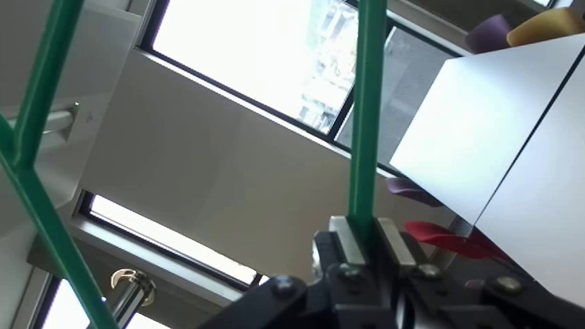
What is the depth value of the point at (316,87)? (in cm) The camera is 367.7 centimetres from the point at (316,87).
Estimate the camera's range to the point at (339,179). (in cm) 357.7 centimetres.
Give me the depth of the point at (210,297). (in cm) Its depth is about 371.0 centimetres.
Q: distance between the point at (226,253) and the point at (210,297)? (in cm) roughly 41.9 centimetres
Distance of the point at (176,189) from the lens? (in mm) It's 3557 millimetres away.
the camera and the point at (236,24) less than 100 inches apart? no
